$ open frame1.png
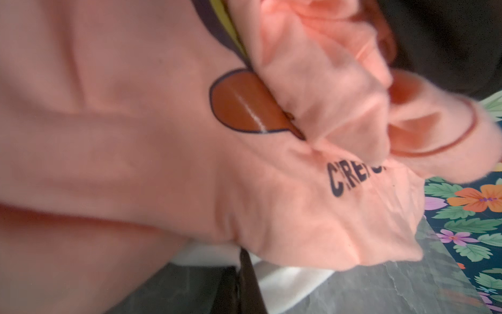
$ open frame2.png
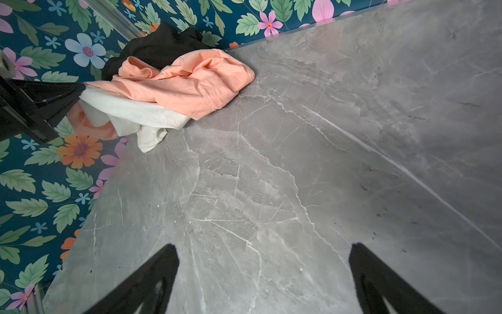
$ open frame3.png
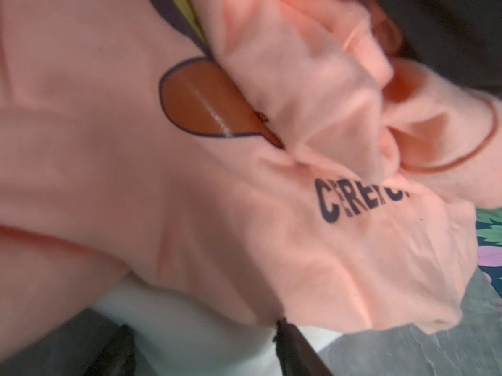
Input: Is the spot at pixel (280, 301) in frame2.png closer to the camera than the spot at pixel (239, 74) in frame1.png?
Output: no
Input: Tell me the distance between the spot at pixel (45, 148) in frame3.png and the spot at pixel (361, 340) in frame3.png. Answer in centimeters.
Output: 19.2
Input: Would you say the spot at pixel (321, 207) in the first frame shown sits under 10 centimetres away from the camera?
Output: yes
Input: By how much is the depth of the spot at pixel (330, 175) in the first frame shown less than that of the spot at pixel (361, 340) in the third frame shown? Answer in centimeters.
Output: 9.6
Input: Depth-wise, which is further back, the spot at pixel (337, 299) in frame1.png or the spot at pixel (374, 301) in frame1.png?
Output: spot at pixel (374, 301) in frame1.png
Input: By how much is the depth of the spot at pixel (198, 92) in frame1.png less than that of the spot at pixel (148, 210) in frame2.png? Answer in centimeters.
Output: 29.9
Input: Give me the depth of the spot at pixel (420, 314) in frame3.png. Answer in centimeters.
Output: 13.1
